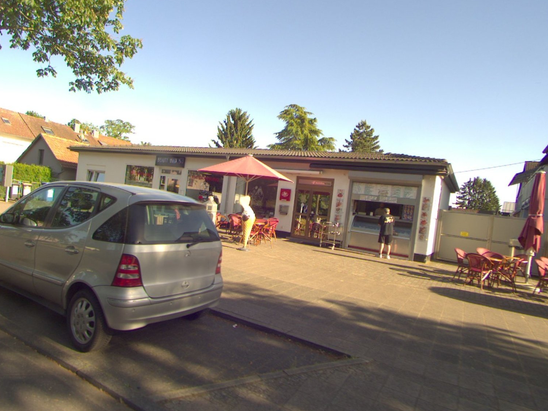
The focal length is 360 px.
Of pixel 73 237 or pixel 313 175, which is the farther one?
pixel 313 175

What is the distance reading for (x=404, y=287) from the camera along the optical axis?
807 cm

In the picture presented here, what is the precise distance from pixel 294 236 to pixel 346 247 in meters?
2.27

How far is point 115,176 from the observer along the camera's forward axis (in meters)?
20.7

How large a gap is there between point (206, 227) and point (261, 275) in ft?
11.7

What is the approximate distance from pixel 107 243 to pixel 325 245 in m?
11.7

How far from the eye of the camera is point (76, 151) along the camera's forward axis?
22.3m

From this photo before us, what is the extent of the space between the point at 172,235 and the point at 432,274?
915 cm

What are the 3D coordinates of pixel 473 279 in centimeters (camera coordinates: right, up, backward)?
(507, -182, -950)

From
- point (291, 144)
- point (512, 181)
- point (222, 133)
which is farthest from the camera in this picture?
point (222, 133)

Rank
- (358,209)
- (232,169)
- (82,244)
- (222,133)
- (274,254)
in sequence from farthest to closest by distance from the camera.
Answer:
(222,133)
(358,209)
(232,169)
(274,254)
(82,244)

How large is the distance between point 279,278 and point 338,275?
181 centimetres

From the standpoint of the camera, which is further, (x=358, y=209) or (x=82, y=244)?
(x=358, y=209)

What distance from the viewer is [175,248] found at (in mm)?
3553

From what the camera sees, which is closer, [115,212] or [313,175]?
[115,212]

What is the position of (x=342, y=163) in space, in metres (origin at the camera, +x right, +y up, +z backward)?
(2.61, 1.53, -14.07)

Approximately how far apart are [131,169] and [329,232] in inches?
536

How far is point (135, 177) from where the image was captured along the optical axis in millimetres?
22140

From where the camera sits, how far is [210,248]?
403cm

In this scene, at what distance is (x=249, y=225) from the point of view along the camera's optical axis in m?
10.6

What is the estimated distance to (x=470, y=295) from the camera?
8.12 meters

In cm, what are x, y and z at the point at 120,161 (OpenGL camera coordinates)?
(-906, 251, -2063)

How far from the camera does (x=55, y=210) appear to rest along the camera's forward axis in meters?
3.86
